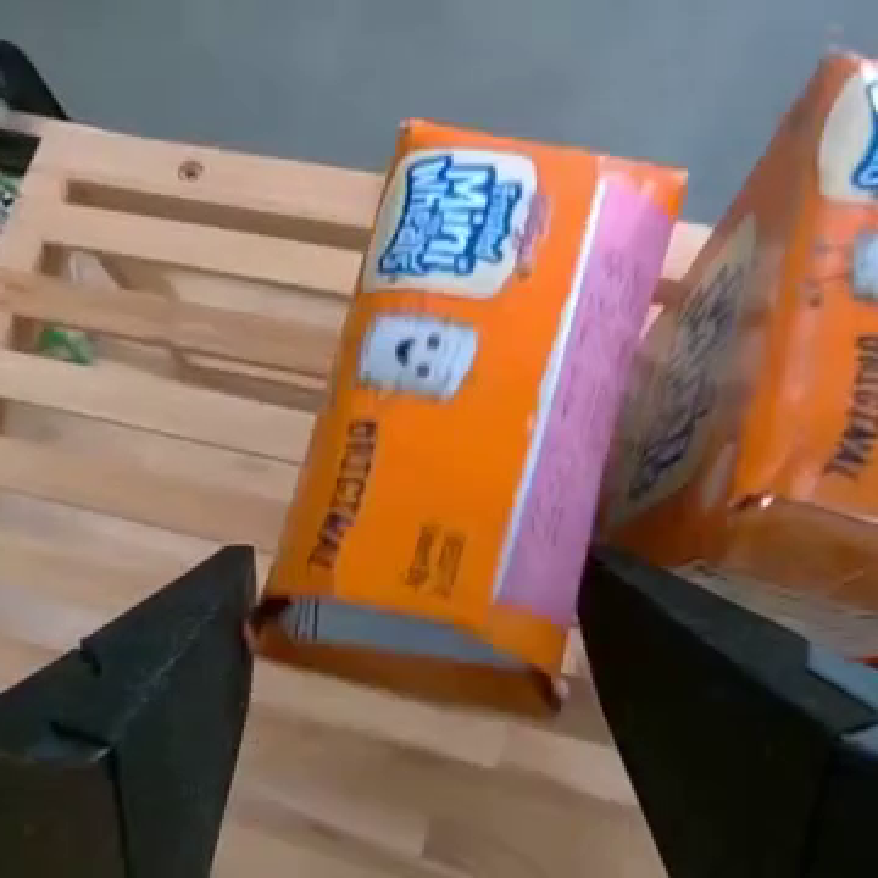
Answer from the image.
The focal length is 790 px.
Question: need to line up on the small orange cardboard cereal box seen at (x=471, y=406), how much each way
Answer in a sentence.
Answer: Translate 0.004 meters right and 0.026 meters up.

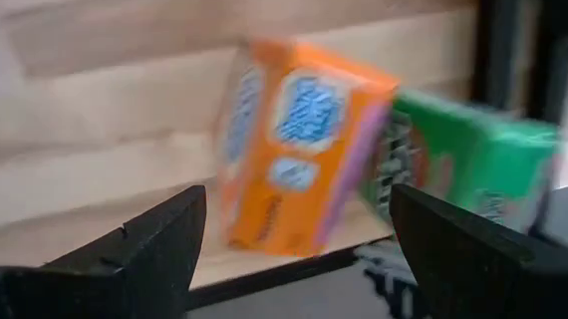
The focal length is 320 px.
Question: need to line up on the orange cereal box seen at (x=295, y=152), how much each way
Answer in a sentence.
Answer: Translate 0.003 meters left and 0.016 meters up.

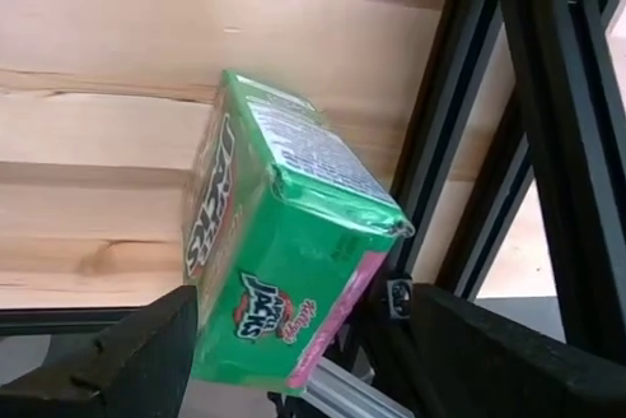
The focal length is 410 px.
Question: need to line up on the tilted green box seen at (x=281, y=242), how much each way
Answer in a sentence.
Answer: Translate 0.007 meters left and 0.013 meters up.

